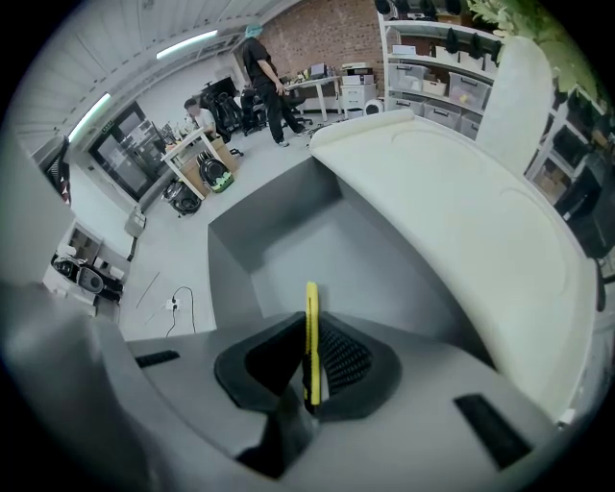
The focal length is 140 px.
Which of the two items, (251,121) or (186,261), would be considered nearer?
(186,261)

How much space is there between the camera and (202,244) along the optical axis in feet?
4.013

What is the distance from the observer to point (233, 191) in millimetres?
1583

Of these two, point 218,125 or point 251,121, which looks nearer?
point 218,125

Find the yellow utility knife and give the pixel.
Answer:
[312,308]

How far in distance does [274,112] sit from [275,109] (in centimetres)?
5.4

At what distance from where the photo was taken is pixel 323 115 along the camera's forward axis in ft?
7.020

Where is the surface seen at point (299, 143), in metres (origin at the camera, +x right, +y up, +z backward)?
(-0.181, 1.410, -1.852)

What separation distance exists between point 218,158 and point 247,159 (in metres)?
0.595

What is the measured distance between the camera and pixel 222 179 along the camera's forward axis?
1575 millimetres

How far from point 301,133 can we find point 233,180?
4.423 ft

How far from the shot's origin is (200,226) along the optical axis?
139.1 cm

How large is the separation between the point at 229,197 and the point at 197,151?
0.925 m

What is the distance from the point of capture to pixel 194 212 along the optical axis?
1585 millimetres

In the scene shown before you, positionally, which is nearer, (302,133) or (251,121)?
(302,133)

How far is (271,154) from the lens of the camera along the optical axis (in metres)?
1.874

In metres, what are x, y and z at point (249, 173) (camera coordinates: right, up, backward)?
(-0.831, 0.896, -1.723)

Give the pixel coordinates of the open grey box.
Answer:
(317, 241)

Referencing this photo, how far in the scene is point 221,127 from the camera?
1.690m
